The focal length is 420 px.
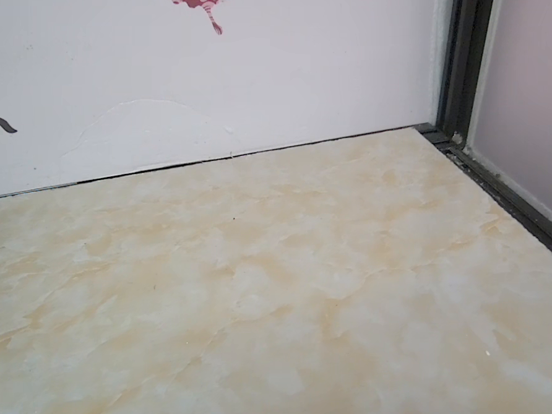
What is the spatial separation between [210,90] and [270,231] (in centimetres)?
19.5

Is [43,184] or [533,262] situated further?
[43,184]

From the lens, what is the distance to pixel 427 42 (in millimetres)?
486

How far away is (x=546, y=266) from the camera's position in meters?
0.272

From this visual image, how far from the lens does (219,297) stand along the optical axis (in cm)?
28.2

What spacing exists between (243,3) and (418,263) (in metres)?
0.301

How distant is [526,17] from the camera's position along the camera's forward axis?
1.289 ft

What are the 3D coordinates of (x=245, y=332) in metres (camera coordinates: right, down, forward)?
(-0.018, 0.073, 0.254)

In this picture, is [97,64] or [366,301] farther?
[97,64]

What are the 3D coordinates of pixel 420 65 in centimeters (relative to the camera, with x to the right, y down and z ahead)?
(17.0, -15.3, 49.5)

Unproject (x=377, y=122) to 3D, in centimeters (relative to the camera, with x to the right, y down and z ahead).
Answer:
(12.4, -9.4, 51.2)

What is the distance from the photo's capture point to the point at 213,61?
0.454 m

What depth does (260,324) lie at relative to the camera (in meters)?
0.259

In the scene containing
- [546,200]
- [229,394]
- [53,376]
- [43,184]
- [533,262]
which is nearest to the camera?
[229,394]

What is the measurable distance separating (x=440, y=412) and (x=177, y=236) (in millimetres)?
232

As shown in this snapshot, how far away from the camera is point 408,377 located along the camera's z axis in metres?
0.216

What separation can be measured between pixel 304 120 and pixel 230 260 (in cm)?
23.3

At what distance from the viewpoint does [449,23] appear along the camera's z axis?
1.534 feet

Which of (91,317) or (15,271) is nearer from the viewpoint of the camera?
(91,317)

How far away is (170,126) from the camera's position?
47.2 cm

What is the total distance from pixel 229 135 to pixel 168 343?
27.9 centimetres

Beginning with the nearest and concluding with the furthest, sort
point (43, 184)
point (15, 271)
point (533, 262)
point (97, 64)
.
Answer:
point (533, 262)
point (15, 271)
point (97, 64)
point (43, 184)

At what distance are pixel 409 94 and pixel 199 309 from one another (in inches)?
14.43
